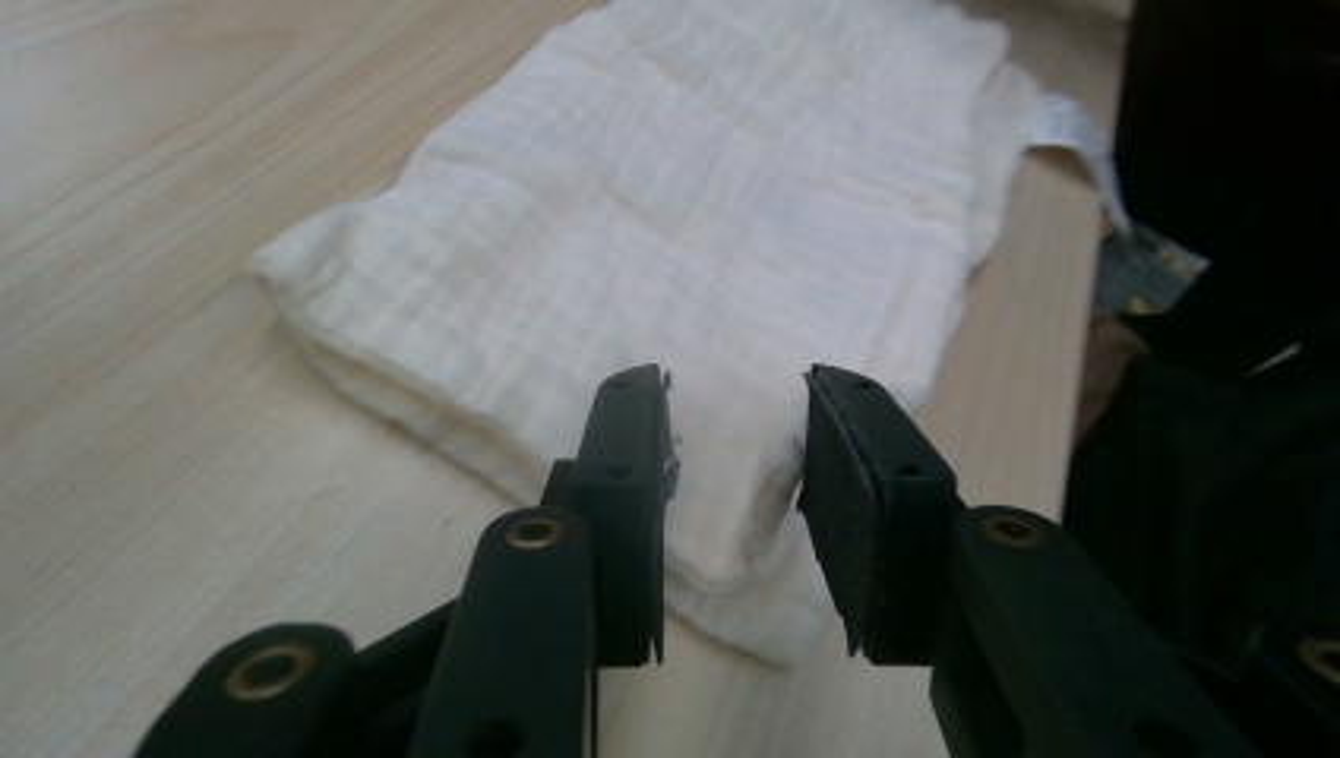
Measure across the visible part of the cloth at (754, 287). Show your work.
Real span ≈ 14.5 cm
Opposite edges: (423, 146), (935, 364)
Span in the image = √((935 - 423)² + (364 - 146)²) = 556 px
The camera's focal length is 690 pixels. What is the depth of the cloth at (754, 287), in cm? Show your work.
Depth = focal length · real span / span in the image = 690 · 14.5 / 556 = 18.0 cm
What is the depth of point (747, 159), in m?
0.21
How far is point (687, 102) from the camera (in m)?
0.21
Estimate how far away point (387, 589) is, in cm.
12.2
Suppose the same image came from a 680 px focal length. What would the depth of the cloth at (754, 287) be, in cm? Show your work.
Depth = focal length · real span / span in the image = 680 · 14.5 / 556 = 17.7 cm
